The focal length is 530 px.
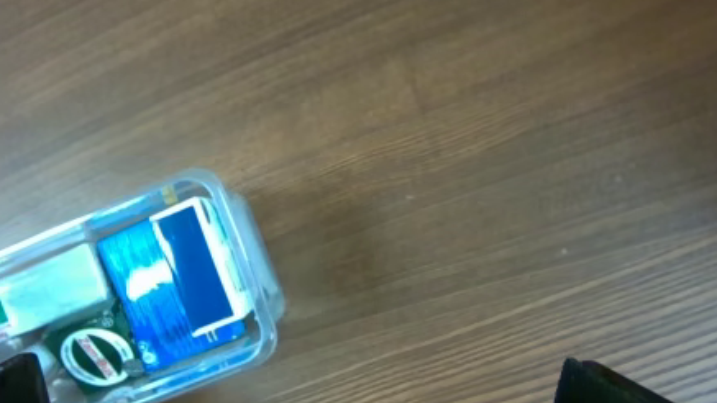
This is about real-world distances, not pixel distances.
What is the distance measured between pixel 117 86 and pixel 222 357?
0.873 feet

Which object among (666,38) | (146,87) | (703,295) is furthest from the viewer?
(146,87)

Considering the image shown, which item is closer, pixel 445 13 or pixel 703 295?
pixel 703 295

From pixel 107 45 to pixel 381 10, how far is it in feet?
0.854

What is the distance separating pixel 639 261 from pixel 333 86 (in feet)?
0.882

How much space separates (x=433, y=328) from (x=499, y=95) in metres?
0.190

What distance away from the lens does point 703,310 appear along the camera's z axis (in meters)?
0.394

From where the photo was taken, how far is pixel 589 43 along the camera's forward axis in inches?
16.84

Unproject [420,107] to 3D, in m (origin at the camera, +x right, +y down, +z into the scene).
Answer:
(0.050, -0.077, 0.438)

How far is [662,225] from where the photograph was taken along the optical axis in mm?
404

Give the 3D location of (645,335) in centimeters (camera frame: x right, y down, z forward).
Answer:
(20.2, 9.4, 39.6)

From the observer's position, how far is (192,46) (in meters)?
0.472

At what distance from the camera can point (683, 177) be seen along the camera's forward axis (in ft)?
1.334

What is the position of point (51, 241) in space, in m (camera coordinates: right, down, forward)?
(-0.280, 0.037, 0.463)

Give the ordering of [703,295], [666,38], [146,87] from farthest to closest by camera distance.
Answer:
1. [146,87]
2. [666,38]
3. [703,295]

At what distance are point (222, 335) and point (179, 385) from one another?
75 millimetres

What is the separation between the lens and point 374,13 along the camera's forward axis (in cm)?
45.3

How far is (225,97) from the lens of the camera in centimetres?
46.0

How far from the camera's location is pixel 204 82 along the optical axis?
0.465 m

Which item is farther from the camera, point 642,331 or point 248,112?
point 248,112

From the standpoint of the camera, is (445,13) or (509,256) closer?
(509,256)

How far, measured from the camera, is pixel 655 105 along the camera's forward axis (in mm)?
416

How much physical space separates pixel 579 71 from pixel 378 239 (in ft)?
0.674
